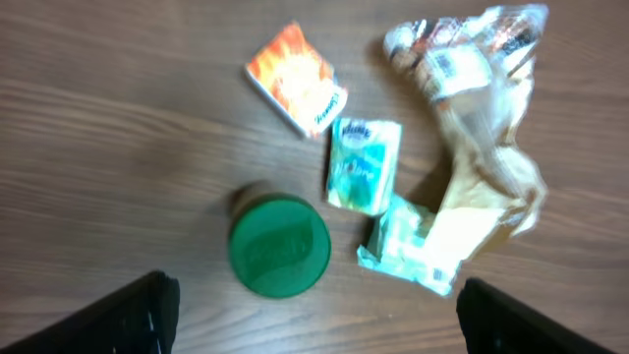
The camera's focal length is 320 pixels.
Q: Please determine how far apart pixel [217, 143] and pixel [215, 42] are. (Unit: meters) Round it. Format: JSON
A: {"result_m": 0.08}
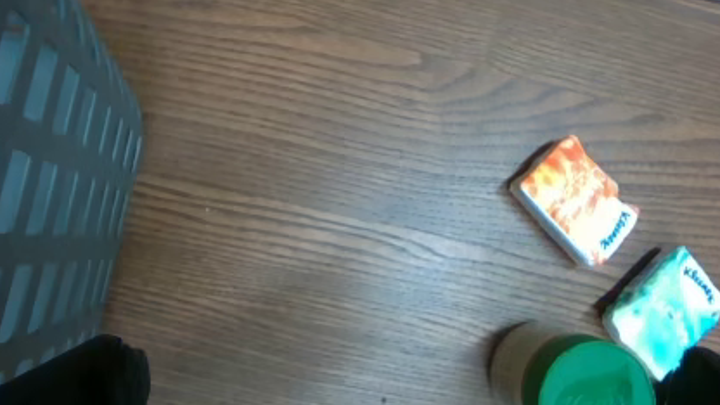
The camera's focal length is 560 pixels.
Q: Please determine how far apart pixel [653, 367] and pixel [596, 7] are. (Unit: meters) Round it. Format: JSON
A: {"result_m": 0.26}
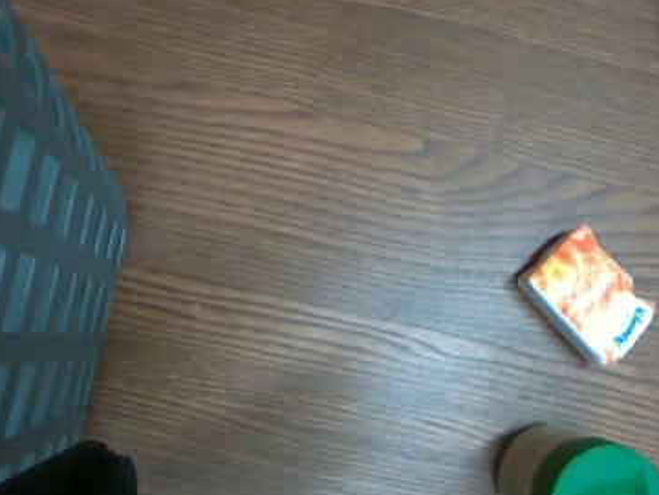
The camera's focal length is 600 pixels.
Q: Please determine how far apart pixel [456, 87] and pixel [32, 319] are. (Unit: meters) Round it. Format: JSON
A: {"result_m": 0.29}
